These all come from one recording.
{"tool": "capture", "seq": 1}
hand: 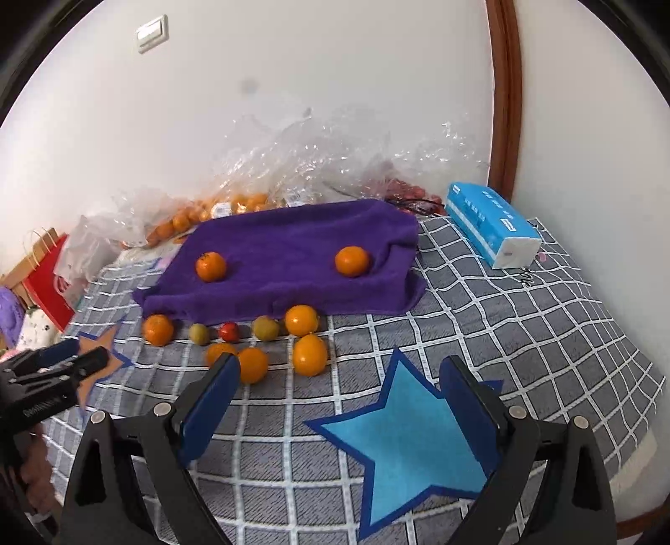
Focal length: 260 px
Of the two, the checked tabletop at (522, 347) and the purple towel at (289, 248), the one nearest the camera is the checked tabletop.
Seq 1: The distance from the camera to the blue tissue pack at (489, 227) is 29.8 cm.
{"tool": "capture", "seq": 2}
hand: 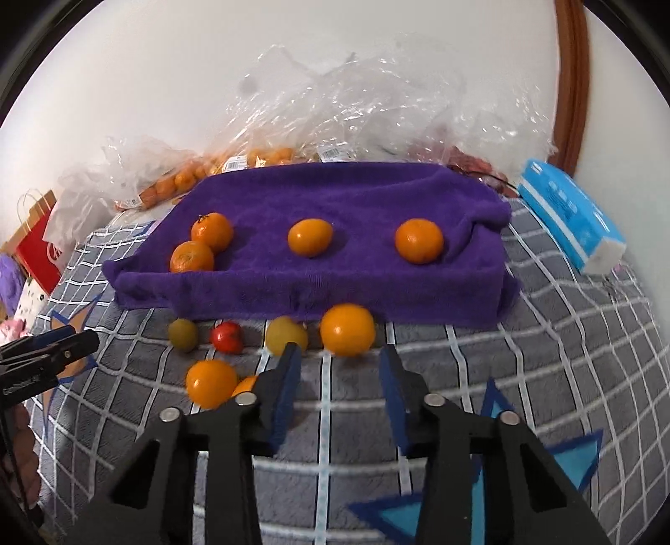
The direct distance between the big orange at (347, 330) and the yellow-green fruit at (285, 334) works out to 3.8 cm.
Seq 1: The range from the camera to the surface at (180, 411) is 6.5 cm.
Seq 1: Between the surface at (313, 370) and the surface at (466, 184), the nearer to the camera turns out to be the surface at (313, 370).
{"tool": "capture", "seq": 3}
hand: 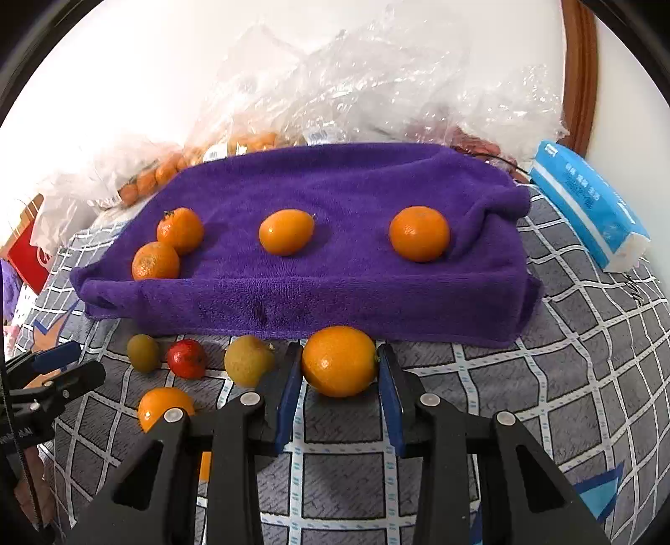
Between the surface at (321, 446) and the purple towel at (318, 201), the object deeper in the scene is the purple towel at (318, 201).
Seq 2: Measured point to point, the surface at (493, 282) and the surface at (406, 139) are 24.0 cm apart.
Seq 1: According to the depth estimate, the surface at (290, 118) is 45.7 cm from the camera.
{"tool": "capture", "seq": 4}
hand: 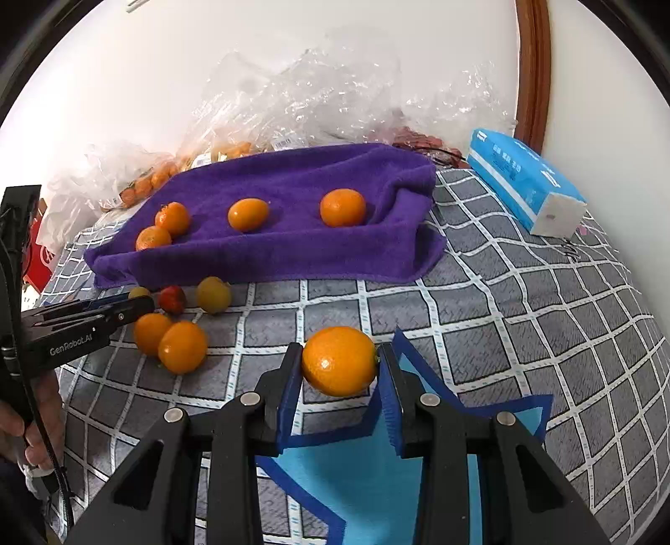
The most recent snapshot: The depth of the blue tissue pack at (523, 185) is 20.0 cm.
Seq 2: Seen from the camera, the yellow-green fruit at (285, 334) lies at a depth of 15.4 cm.
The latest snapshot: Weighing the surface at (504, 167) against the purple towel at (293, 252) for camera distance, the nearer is the purple towel at (293, 252).
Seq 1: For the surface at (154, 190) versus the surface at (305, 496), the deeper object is the surface at (154, 190).
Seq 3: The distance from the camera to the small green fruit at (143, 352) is 12.4 cm.
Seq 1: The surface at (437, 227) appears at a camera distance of 38.2 cm.
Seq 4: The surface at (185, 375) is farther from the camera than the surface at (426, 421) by 7.4 cm.
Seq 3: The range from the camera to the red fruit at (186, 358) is 12.0 cm.
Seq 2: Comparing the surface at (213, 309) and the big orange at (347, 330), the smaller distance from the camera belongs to the big orange at (347, 330).
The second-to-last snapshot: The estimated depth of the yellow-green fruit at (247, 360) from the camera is 11.5 cm.
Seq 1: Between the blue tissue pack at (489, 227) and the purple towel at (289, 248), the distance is 29.0 cm.
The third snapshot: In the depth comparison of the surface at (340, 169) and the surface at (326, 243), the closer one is the surface at (326, 243).
